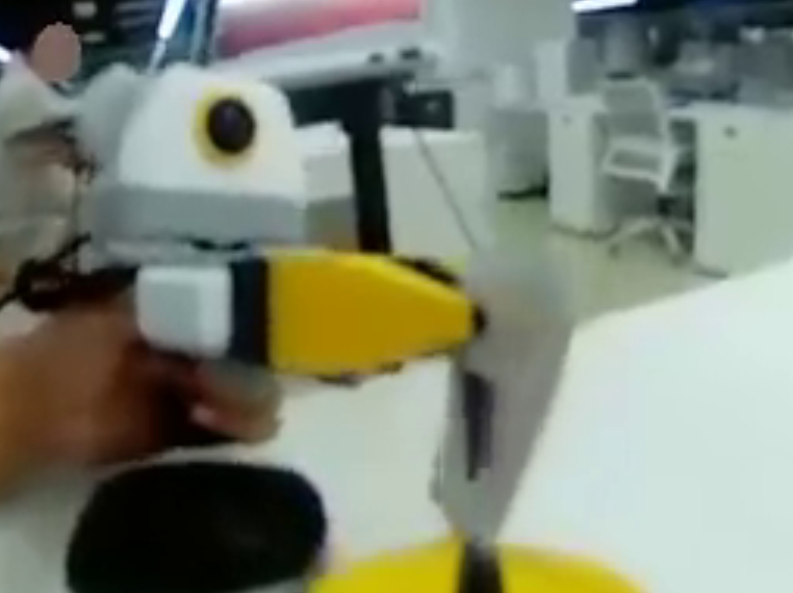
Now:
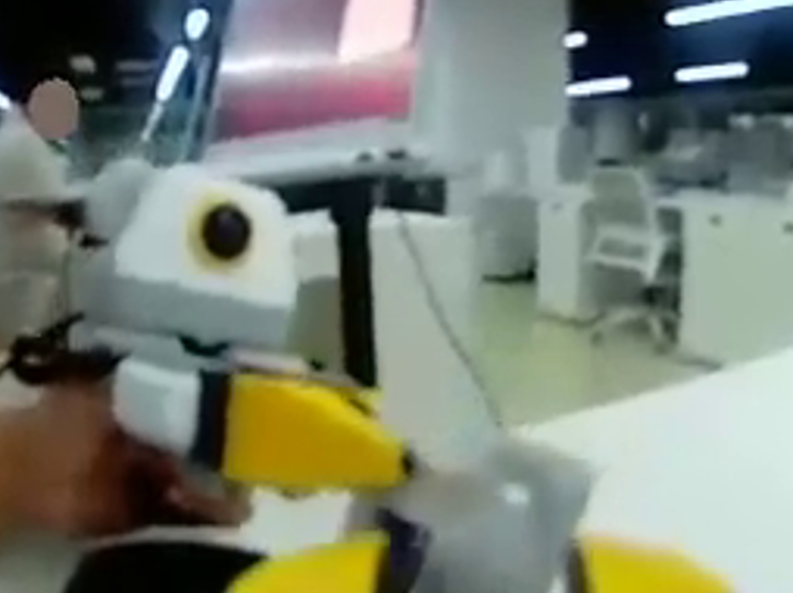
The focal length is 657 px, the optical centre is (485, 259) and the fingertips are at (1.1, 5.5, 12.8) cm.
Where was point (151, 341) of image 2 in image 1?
[165, 249]
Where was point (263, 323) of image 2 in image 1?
[280, 218]
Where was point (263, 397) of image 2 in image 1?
[306, 275]
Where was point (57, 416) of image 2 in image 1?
[70, 340]
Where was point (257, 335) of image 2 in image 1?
[275, 232]
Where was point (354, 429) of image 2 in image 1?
[415, 289]
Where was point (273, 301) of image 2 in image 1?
[286, 194]
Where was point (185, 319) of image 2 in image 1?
[198, 223]
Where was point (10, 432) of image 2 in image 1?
[20, 363]
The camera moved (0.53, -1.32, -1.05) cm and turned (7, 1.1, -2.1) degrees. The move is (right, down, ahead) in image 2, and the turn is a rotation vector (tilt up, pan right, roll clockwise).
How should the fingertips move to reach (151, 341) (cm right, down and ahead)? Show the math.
In image 1: (165, 249)
Lens distortion: too large to triangulate
Estimated depth: about 21.4 cm
Right of the camera: about -12.0 cm
Down from the camera: about 3.0 cm
Offset = (right, down, depth) - fingertips = (-12.0, 3.0, 21.4) - (1.1, 5.5, 12.8) = (-13.1, -2.5, 8.6) cm
Between the fingers? no
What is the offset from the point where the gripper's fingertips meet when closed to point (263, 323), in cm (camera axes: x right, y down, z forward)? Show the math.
In image 1: (280, 218)
Lens distortion: too large to triangulate
Estimated depth: about 25.3 cm
Right of the camera: about -8.9 cm
Down from the camera: about 2.6 cm
Offset = (right, down, depth) - fingertips = (-8.9, 2.6, 25.3) - (1.1, 5.5, 12.8) = (-10.0, -2.9, 12.5) cm
Between the fingers? no
